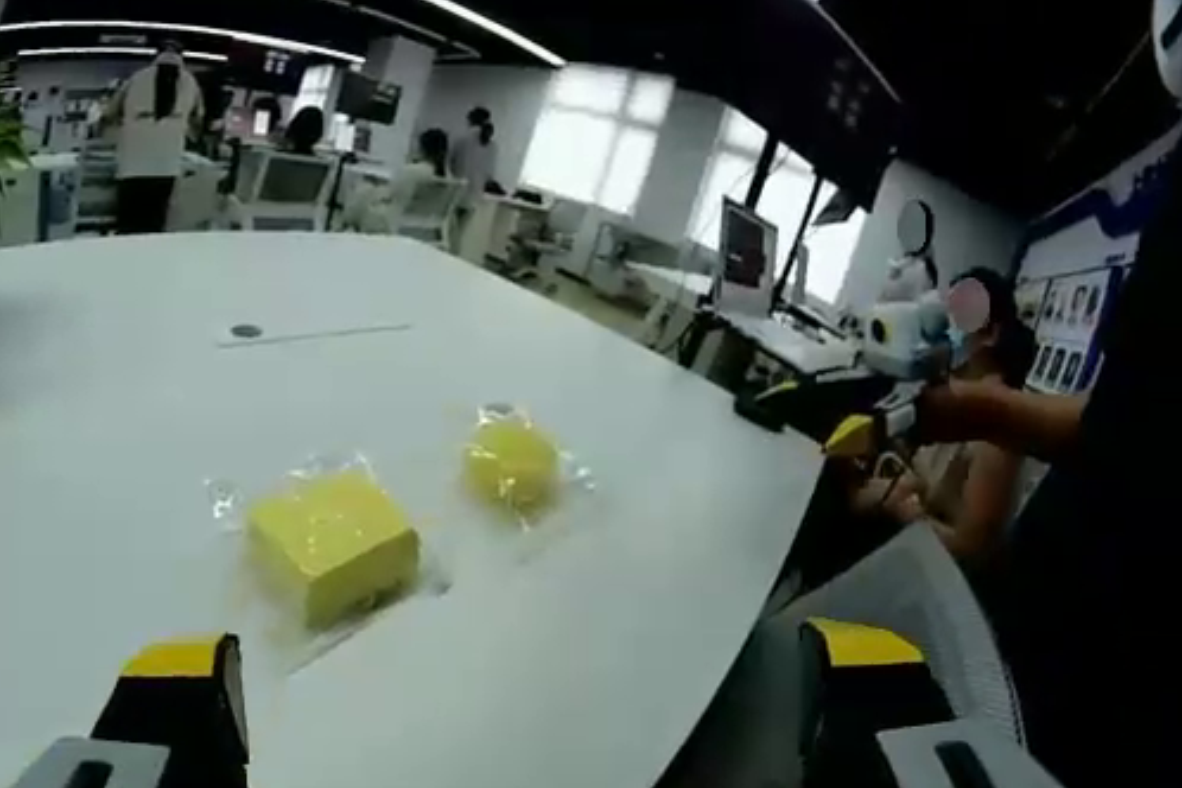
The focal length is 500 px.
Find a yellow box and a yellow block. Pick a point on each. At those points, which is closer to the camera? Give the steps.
Yellow box: pixel (335, 544), depth: about 25.6 cm
Yellow block: pixel (509, 456), depth: about 39.4 cm
Comparison: 25.6 < 39.4
Closer to the camera: yellow box
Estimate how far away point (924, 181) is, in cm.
310.3
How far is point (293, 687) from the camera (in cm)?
20.6
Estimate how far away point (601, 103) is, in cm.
485.1
